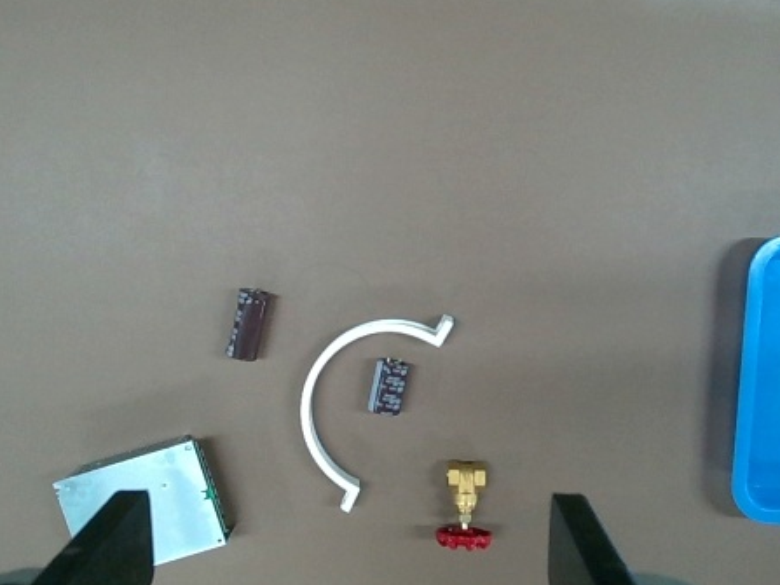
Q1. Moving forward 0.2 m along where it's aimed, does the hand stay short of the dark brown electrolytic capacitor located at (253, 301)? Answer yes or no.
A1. yes

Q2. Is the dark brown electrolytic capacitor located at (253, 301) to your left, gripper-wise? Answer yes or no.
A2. yes

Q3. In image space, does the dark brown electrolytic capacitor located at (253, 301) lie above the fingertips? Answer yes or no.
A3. yes

